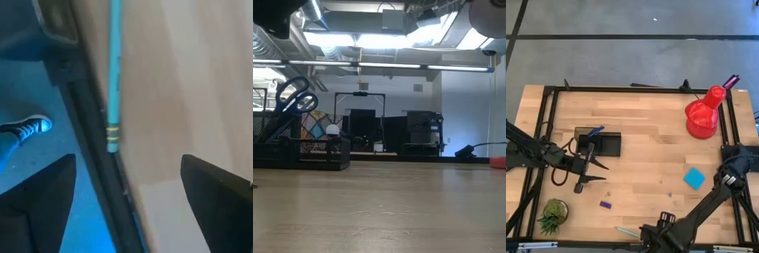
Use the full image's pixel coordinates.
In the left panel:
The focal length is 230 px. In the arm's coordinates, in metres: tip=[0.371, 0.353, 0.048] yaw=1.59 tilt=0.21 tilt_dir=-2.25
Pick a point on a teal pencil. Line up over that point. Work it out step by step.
Teal pencil: at (114, 77)
Where the gripper would land: (138, 136)
Offset right in the image ≈ -0.016 m
Offset up in the image ≈ 0.039 m
Image right, in the arm's axes = (cos(yaw), sin(yaw)) = (cos(1.59), sin(1.59)) = (-0.019, 1.000)
Image up, in the arm's axes = (-sin(yaw), cos(yaw)) = (-1.000, -0.019)
Move = offset right · image right + offset up · image up = -0.016 · (-0.019, 1.000) + 0.039 · (-1.000, -0.019) = (-0.039, -0.017) m
New position = tip + move = (0.371, 0.353) + (-0.039, -0.017) = (0.332, 0.336) m
Length of the move = √((-0.039)² + (-0.017)²) = 0.043 m
Lined up already (within 0.02 m)? 0.043 ≥ 0.02, so no
